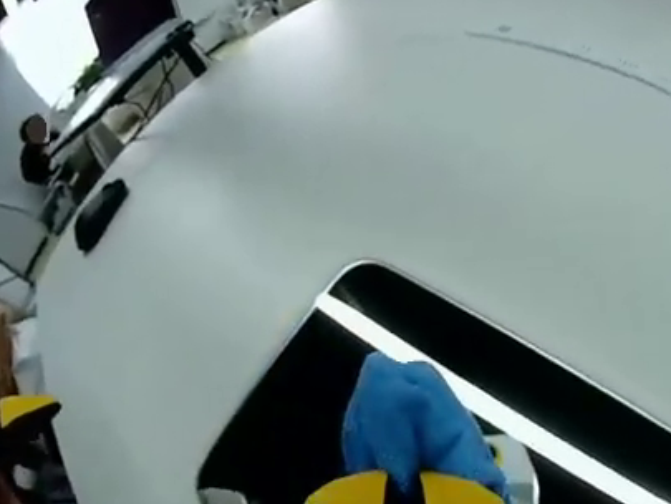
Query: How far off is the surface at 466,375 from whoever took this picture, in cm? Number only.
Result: 12.8
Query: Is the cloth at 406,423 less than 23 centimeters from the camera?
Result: Yes
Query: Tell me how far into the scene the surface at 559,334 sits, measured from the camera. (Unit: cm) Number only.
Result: 12.5
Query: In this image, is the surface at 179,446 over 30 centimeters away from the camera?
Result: No
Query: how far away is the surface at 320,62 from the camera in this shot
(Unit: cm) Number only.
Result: 36.6
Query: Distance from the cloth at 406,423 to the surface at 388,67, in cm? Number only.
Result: 31.0
